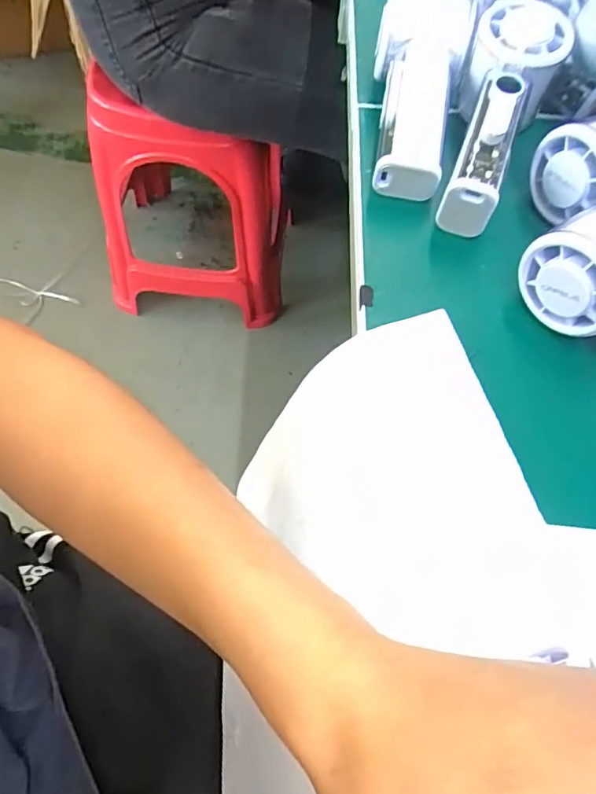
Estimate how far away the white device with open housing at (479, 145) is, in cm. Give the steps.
Edge pixels: (515, 74), (455, 236)
Actual size ≈ 10.3 cm
Size in the image = √((515 − 455)² + (236 − 74)²) = 173 px
Focal length ≈ 540 px
Depth = focal length × actual size ÷ size in the image = 540 × 10.3 ÷ 173 = 32.2 cm
